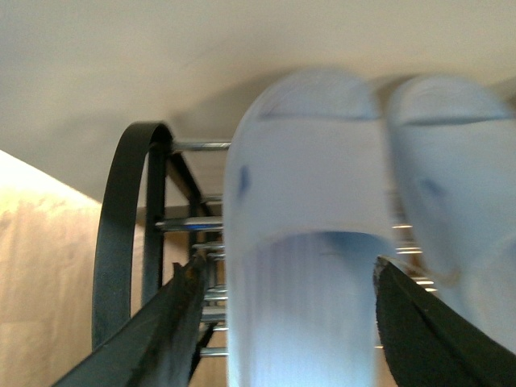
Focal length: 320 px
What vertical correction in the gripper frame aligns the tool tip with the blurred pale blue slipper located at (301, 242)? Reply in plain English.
The up/down move of the end effector in its own frame that lines it up with the blurred pale blue slipper located at (301, 242) is 50 mm down.
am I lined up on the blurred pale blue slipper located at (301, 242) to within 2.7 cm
no
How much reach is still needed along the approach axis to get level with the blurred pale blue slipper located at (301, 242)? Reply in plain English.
In the gripper's forward direction, the gap from the tips to the blurred pale blue slipper located at (301, 242) measures 76 mm.
